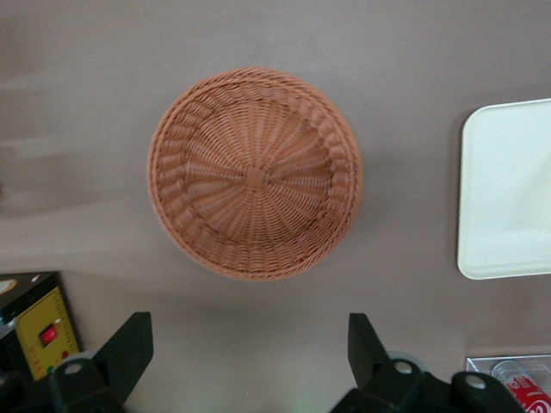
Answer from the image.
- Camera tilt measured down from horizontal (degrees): 73 degrees
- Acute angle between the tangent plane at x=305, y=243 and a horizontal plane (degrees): 55 degrees
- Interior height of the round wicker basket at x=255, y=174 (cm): 4.9 cm
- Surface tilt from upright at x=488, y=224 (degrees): 90 degrees
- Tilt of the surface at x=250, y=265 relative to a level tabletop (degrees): 58 degrees
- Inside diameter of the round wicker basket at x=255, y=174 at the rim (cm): 27.3 cm
